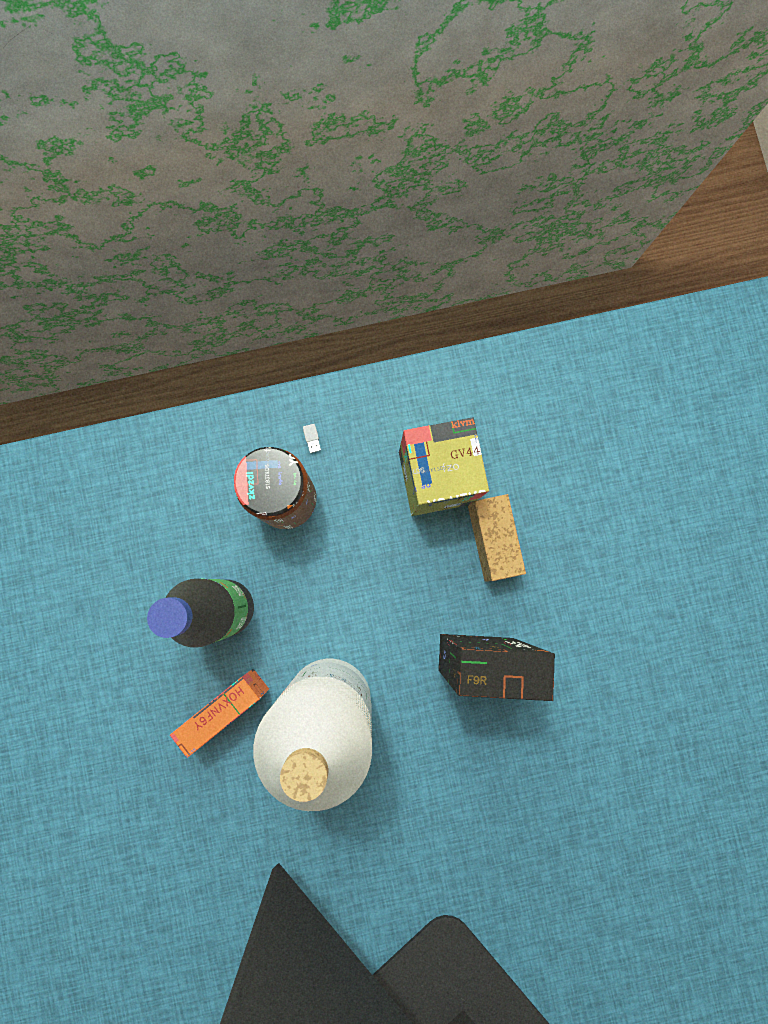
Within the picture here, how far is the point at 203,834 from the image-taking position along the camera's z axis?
0.771 meters

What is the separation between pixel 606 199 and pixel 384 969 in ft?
3.695

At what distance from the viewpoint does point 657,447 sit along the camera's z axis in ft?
2.686

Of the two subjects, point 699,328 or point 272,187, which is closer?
point 699,328

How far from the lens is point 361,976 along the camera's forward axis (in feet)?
2.192

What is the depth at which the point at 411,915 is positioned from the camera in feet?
2.517

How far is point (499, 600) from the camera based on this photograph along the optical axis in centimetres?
79.9

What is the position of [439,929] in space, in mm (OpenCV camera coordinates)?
(56, 422, 757)

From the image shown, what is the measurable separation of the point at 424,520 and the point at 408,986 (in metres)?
0.471

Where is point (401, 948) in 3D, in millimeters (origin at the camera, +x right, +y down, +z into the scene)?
(18, 444, 760)

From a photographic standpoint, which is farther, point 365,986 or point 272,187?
point 272,187

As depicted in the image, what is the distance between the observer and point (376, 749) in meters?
0.782

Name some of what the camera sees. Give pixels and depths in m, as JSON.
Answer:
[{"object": "jar", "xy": [275, 488], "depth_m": 0.663}]

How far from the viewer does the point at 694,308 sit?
835 millimetres

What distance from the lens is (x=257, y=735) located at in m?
0.551

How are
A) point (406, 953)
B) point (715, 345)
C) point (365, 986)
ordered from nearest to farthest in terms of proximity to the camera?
point (365, 986)
point (406, 953)
point (715, 345)

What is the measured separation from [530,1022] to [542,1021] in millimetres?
12

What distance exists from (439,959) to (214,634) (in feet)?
1.362
